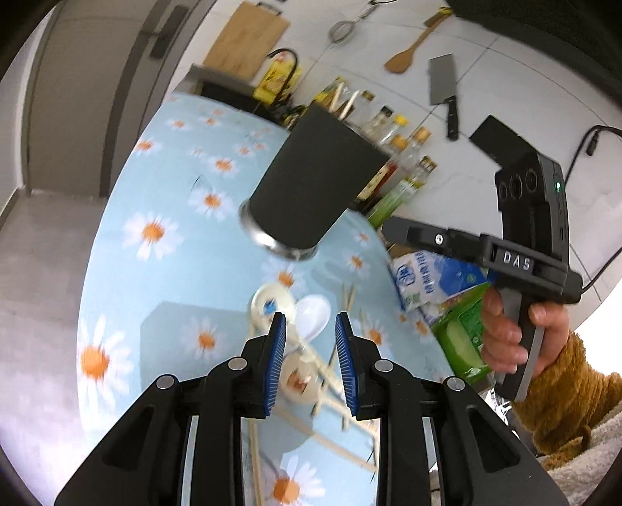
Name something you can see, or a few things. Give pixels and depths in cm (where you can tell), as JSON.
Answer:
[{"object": "wooden spatula", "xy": [407, 53]}, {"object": "white spoon", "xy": [313, 317], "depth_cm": 21.9}, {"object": "cleaver", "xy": [443, 89], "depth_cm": 42.1}, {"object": "beige spoon", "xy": [297, 379], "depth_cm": 18.3}, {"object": "green packet", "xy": [463, 343], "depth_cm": 33.7}]

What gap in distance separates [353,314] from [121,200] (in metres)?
0.30

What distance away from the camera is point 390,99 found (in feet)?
1.85

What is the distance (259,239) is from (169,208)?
0.11m

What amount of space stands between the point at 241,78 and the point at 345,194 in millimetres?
1045

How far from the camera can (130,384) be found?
10.6 cm

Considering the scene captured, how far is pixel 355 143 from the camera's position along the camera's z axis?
0.658 feet

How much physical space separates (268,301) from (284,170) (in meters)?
0.13

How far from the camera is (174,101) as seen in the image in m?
0.42

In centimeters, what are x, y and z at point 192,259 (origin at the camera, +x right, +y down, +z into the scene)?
(-11.2, -0.1, 20.5)

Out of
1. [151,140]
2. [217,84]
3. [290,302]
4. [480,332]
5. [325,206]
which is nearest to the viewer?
[290,302]

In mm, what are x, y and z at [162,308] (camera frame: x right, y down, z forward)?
(-116, 37, 157)

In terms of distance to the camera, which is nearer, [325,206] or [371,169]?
[371,169]

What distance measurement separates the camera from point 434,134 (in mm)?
462

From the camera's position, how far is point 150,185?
0.23 meters

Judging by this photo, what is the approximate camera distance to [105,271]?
5.48 inches

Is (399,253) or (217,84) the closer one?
(399,253)

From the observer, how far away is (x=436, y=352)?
1.130 ft
